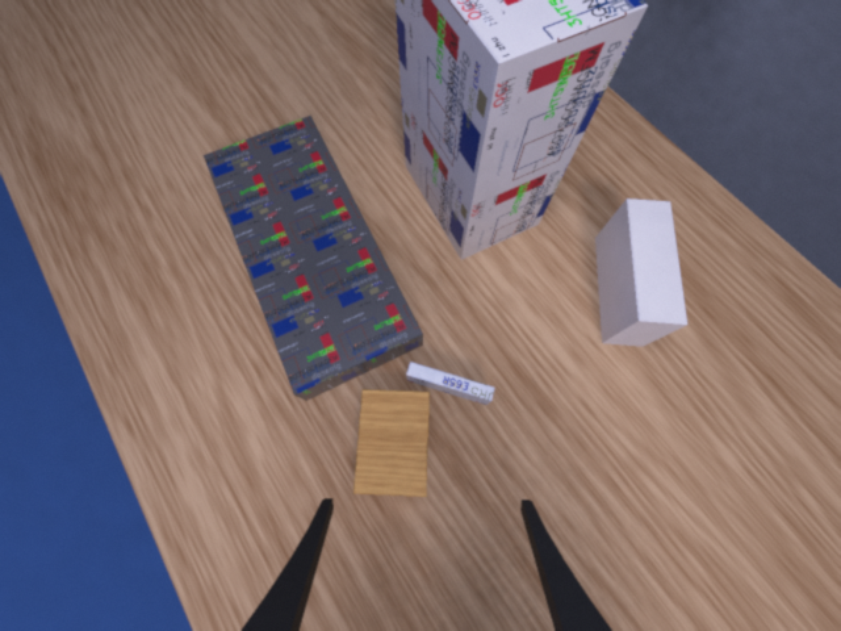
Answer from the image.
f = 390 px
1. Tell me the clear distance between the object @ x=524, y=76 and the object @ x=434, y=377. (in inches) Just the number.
4.1
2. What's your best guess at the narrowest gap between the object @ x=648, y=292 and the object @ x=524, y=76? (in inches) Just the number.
2.0
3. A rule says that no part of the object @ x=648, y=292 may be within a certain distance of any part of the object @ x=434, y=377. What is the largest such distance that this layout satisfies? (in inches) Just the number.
4.0
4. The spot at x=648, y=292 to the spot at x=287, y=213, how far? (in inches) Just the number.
11.0
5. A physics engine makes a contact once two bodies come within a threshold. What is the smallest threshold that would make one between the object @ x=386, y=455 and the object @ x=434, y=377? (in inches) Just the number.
0.2
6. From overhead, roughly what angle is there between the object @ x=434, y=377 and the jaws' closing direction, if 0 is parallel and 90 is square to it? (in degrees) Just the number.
17
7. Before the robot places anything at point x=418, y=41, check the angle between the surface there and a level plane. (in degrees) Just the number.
90
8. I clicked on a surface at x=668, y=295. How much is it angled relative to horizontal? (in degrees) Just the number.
0
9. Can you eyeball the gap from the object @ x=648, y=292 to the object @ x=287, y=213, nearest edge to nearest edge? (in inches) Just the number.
5.7
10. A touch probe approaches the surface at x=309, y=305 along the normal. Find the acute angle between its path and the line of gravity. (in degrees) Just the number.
0
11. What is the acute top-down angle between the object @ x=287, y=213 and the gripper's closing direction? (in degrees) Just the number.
64
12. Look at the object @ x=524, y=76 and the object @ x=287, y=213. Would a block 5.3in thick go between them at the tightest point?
no
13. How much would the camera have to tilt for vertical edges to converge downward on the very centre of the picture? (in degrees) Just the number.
19
